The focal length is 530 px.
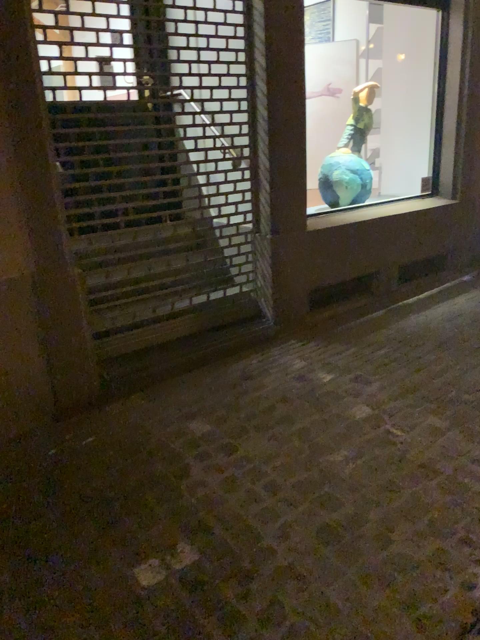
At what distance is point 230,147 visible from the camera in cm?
304

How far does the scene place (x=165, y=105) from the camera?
272 cm

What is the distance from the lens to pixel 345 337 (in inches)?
127

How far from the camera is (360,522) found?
183 centimetres

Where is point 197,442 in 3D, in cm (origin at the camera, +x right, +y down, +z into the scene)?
(-18, 57, 232)

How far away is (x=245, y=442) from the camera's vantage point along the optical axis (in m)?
2.31

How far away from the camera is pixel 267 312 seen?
128 inches

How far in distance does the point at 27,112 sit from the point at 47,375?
1159mm

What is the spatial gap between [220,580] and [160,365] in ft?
4.61

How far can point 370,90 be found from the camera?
3.91m

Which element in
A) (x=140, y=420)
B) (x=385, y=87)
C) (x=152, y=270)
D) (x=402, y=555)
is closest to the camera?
(x=402, y=555)

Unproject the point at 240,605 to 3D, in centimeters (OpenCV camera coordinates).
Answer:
(0, 85, 155)

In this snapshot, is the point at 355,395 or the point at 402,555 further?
the point at 355,395

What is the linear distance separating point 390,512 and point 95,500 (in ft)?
3.58

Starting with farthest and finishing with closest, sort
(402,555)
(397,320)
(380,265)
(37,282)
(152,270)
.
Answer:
1. (380,265)
2. (397,320)
3. (152,270)
4. (37,282)
5. (402,555)

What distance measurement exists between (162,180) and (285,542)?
1892mm

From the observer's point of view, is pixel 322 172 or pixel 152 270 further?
pixel 322 172

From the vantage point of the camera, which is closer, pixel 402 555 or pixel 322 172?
pixel 402 555

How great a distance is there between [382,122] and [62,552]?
3933 millimetres

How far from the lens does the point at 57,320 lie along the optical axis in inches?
96.9

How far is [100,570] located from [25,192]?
59.8 inches

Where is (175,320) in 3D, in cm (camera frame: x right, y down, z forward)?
(-37, 4, 306)

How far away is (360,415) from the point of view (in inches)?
96.0
